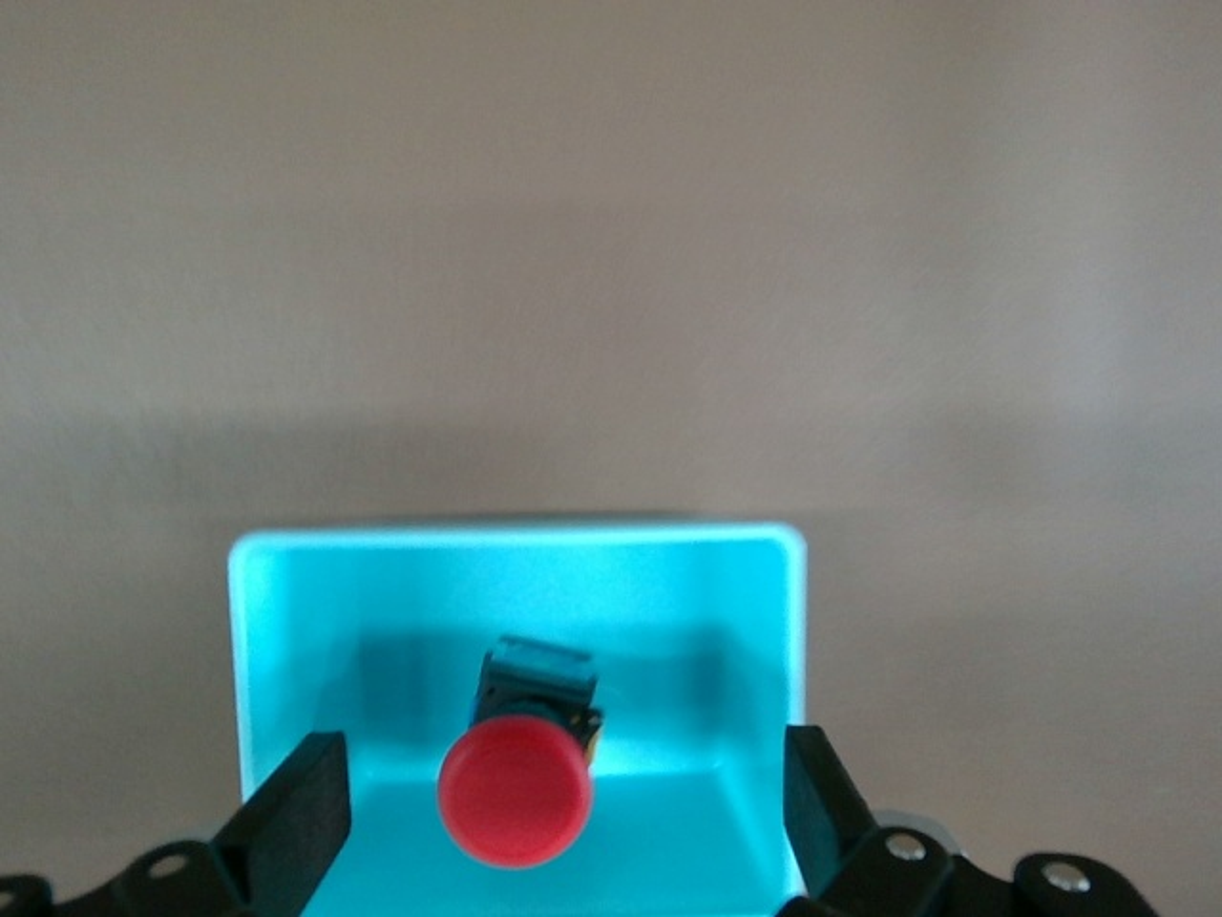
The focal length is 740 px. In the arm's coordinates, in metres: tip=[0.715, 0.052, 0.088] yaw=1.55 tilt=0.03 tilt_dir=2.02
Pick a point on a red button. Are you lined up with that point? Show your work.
Red button: at (514, 793)
Where the gripper would land: (580, 628)
Offset right in the image: about -0.014 m
Offset up in the image: about -0.017 m
Image right, in the arm's axes = (cos(yaw), sin(yaw)) = (cos(1.55), sin(1.55)) = (0.021, 1.000)
Image up, in the arm's axes = (-sin(yaw), cos(yaw)) = (-1.000, 0.021)
Move = offset right * image right + offset up * image up = -0.014 * (0.021, 1.000) + (-0.017) * (-1.000, 0.021) = (0.017, -0.014) m
Goal = tip + move = (0.715, 0.052) + (0.017, -0.014) = (0.732, 0.038) m
Length of the move = sqrt(0.017^2 + (-0.014)^2) = 0.022 m
Lined up (within 0.02 m)? 0.022 >= 0.02, so no
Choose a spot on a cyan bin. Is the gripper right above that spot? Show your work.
Cyan bin: at (518, 574)
Where the gripper would land: (580, 628)
Offset right in the image: about -0.020 m
Offset up in the image: about 0.020 m
Image right, in the arm's axes = (cos(yaw), sin(yaw)) = (cos(1.55), sin(1.55)) = (0.021, 1.000)
Image up, in the arm's axes = (-sin(yaw), cos(yaw)) = (-1.000, 0.021)
Move = offset right * image right + offset up * image up = -0.020 * (0.021, 1.000) + 0.020 * (-1.000, 0.021) = (-0.020, -0.020) m
Goal = tip + move = (0.715, 0.052) + (-0.020, -0.020) = (0.695, 0.032) m
Length of the move = sqrt((-0.020)^2 + (-0.020)^2) = 0.028 m
Lined up (within 0.02 m)? 0.028 >= 0.02, so no
